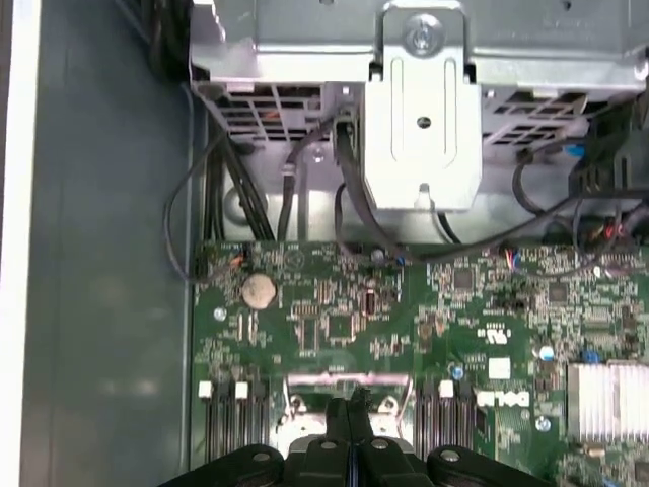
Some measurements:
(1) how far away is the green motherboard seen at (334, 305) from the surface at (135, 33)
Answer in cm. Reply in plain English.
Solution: distance from the surface at (135, 33) to the green motherboard seen at (334, 305) is roughly 17.0 cm
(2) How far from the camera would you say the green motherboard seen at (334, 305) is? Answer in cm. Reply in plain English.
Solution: The green motherboard seen at (334, 305) appears at a camera distance of 24.4 cm.
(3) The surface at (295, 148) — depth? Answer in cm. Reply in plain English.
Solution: The scene depth at the surface at (295, 148) is 25.1 cm.
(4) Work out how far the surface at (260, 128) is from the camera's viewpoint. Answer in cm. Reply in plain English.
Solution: The distance from the camera to the surface at (260, 128) comes out to 23.0 cm.
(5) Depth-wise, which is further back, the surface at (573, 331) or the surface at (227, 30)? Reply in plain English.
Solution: Of the surface at (573, 331) and the surface at (227, 30), the more remote from the camera is the surface at (573, 331).
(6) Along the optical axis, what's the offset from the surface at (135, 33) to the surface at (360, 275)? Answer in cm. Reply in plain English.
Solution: Taking the surface at (135, 33) as the reference, the surface at (360, 275) is farther away by 7.5 cm.
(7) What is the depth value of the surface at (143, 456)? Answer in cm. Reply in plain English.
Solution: From the viewpoint of this photo, the surface at (143, 456) is 18.4 cm away.
